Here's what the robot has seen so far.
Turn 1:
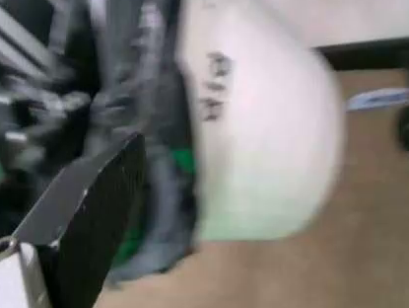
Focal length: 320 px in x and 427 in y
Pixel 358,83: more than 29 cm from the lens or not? Yes.
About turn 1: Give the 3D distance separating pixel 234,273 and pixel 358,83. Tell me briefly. Around 35.3 cm, point to point.
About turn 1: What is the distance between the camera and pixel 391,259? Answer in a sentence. The camera is 41.5 cm from pixel 391,259.
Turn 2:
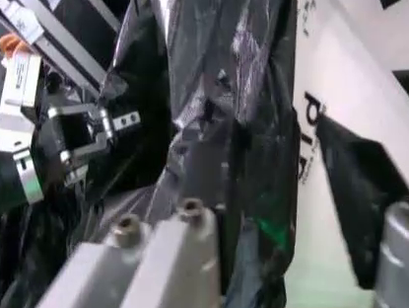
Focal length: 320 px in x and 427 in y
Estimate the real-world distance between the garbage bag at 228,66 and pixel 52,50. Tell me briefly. Estimated: 111.6 cm.
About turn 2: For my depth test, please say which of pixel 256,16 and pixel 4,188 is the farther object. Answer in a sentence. Pixel 4,188 is more distant.
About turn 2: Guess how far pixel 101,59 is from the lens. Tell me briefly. Close to 122.2 cm.
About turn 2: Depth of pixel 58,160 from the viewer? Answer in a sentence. It's 30.7 cm away.
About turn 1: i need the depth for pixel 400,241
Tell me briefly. 41.5 cm.
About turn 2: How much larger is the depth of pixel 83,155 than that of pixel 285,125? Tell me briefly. About 18.8 cm further away.
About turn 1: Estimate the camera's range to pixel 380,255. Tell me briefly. Looks like 42.7 cm.
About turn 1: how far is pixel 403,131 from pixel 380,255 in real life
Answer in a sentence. My estimate is 15.8 cm.
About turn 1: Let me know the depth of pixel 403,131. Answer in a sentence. It's about 47.3 cm away.
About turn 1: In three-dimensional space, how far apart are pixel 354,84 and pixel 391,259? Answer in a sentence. My estimate is 26.5 cm.
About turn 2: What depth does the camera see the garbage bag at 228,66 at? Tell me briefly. 13.9 cm.
